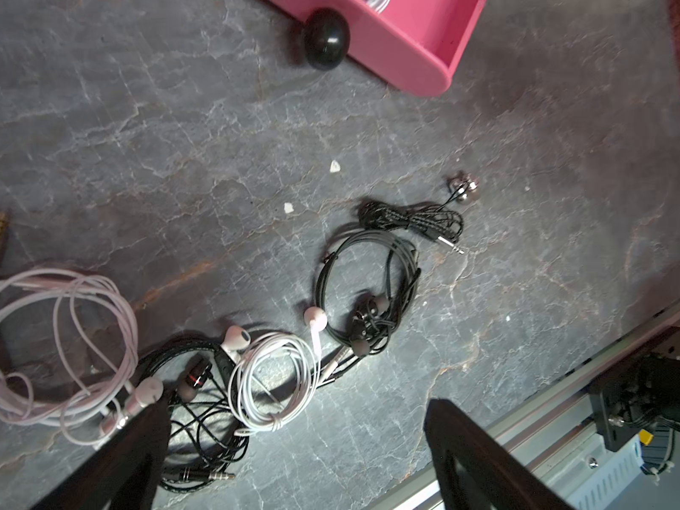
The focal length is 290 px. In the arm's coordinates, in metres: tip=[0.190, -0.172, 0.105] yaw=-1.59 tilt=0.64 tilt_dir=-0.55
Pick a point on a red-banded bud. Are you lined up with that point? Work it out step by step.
Red-banded bud: pixel (198, 375)
Where the gripper would land if lowered straight down: (254, 356)
Offset right in the picture ~ -0.030 m
Offset up in the picture ~ -0.011 m
Picture right, in the arm's axes = (cos(yaw), sin(yaw)) = (cos(-1.59), sin(-1.59)) = (-0.019, -1.000)
Picture up, in the arm's axes = (-sin(yaw), cos(yaw)) = (1.000, -0.019)
Move = offset right * picture right + offset up * picture up = -0.030 * (-0.019, -1.000) + (-0.011) * (1.000, -0.019) = (-0.010, 0.030) m
New position = tip + move = (0.190, -0.172) + (-0.010, 0.030) = (0.180, -0.142) m
Length of the move = sqrt((-0.010)**2 + 0.030**2) = 0.032 m
Lined up (within 0.02 m)? 0.032 >= 0.02, so no
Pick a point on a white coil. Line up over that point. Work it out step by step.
White coil: pixel (273, 379)
Where the gripper would land if lowered straight down: (254, 356)
Offset right in the picture ~ 0.018 m
Offset up in the picture ~ -0.022 m
Picture right, in the arm's axes = (cos(yaw), sin(yaw)) = (cos(-1.59), sin(-1.59)) = (-0.019, -1.000)
Picture up, in the arm's axes = (-sin(yaw), cos(yaw)) = (1.000, -0.019)
Move = offset right * picture right + offset up * picture up = 0.018 * (-0.019, -1.000) + (-0.022) * (1.000, -0.019) = (-0.022, -0.018) m
New position = tip + move = (0.190, -0.172) + (-0.022, -0.018) = (0.168, -0.190) m
Length of the move = sqrt((-0.022)**2 + (-0.018)**2) = 0.028 m
Lined up already (within 0.02 m)? 0.028 >= 0.02, so no
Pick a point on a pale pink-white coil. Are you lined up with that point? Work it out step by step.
Pale pink-white coil: pixel (43, 349)
Where the gripper would land if lowered straight down: (254, 356)
Offset right in the picture ~ -0.107 m
Offset up in the picture ~ 0.007 m
Picture right, in the arm's axes = (cos(yaw), sin(yaw)) = (cos(-1.59), sin(-1.59)) = (-0.019, -1.000)
Picture up, in the arm's axes = (-sin(yaw), cos(yaw)) = (1.000, -0.019)
Move = offset right * picture right + offset up * picture up = -0.107 * (-0.019, -1.000) + 0.007 * (1.000, -0.019) = (0.009, 0.107) m
New position = tip + move = (0.190, -0.172) + (0.009, 0.107) = (0.199, -0.065) m
Length of the move = sqrt(0.009**2 + 0.107**2) = 0.107 m
Lined up (within 0.02 m)? 0.107 >= 0.02, so no
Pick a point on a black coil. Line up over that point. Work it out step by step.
Black coil: pixel (368, 287)
Where the gripper would land if lowered straight down: (254, 356)
Offset right in the picture ~ 0.092 m
Offset up in the picture ~ 0.035 m
Picture right, in the arm's axes = (cos(yaw), sin(yaw)) = (cos(-1.59), sin(-1.59)) = (-0.019, -1.000)
Picture up, in the arm's axes = (-sin(yaw), cos(yaw)) = (1.000, -0.019)
Move = offset right * picture right + offset up * picture up = 0.092 * (-0.019, -1.000) + 0.035 * (1.000, -0.019) = (0.033, -0.093) m
New position = tip + move = (0.190, -0.172) + (0.033, -0.093) = (0.223, -0.265) m
Length of the move = sqrt(0.033**2 + (-0.093)**2) = 0.099 m
Lined up already (within 0.02 m)? 0.099 >= 0.02, so no
